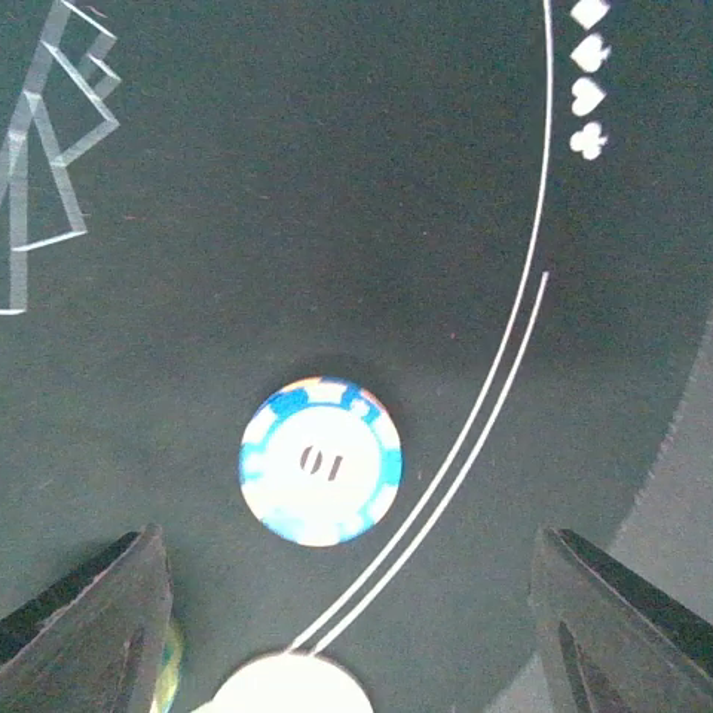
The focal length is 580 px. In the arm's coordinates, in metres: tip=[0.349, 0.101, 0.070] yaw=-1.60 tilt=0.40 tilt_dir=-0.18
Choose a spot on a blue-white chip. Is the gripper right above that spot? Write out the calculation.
Blue-white chip: pixel (321, 456)
Going straight down, the gripper lands at: (336, 478)
Offset right in the picture ≈ -0.003 m
Offset up in the picture ≈ 0.006 m
Picture right, in the arm's axes = (cos(yaw), sin(yaw)) = (cos(-1.60), sin(-1.60)) = (-0.029, -1.000)
Picture up, in the arm's axes = (-sin(yaw), cos(yaw)) = (1.000, -0.029)
Move = offset right × picture right + offset up × picture up = -0.003 × (-0.029, -1.000) + 0.006 × (1.000, -0.029) = (0.006, 0.003) m
New position = tip + move = (0.349, 0.101) + (0.006, 0.003) = (0.355, 0.104) m
Length of the move = √(0.006² + 0.003²) = 0.007 m
Lined up (within 0.02 m)? 0.007 < 0.02, so yes
